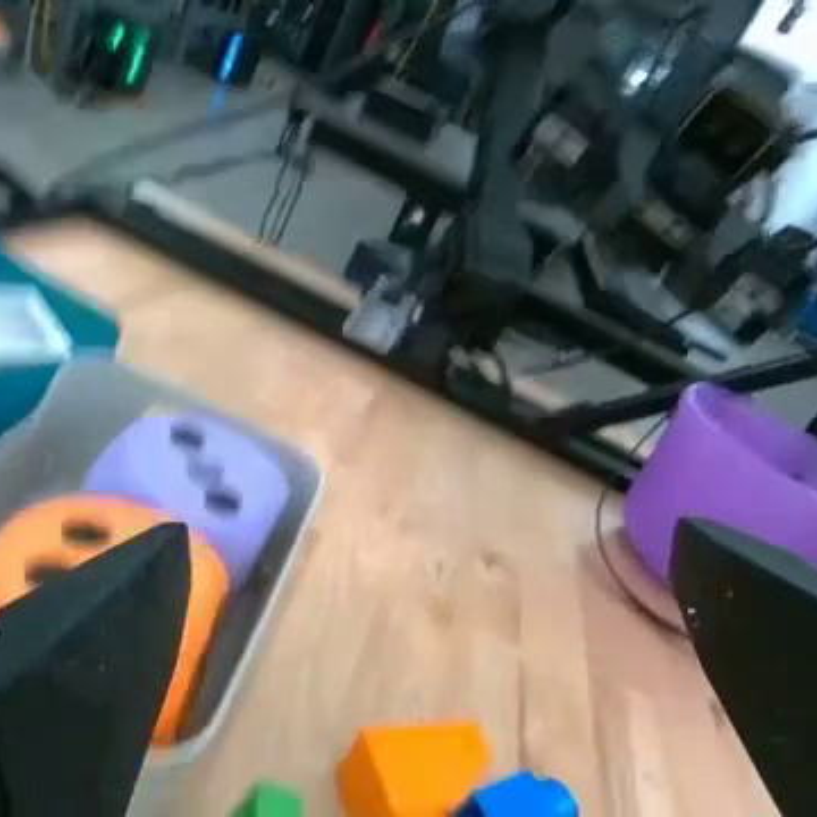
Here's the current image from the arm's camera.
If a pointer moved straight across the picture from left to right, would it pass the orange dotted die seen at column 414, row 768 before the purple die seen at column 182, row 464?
no
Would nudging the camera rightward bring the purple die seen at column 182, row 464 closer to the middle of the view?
no
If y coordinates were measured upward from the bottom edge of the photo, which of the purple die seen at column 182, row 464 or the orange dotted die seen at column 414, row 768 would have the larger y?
the purple die
